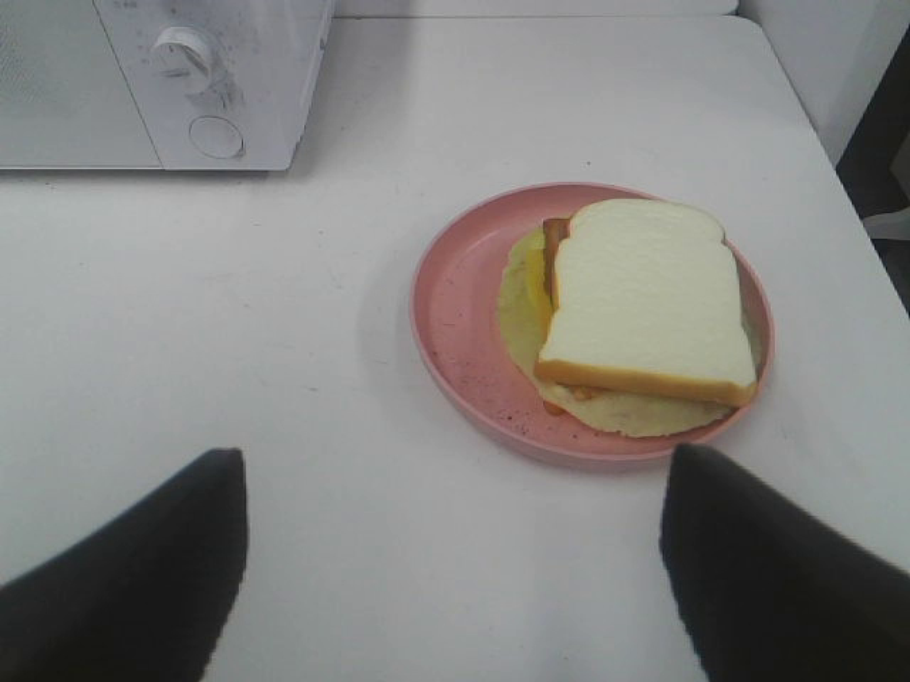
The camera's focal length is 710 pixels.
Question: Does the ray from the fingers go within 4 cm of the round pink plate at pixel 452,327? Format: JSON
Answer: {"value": false}

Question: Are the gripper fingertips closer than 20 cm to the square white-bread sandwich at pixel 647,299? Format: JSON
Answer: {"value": false}

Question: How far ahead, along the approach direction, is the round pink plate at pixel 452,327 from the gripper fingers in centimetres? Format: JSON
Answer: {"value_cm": 30.9}

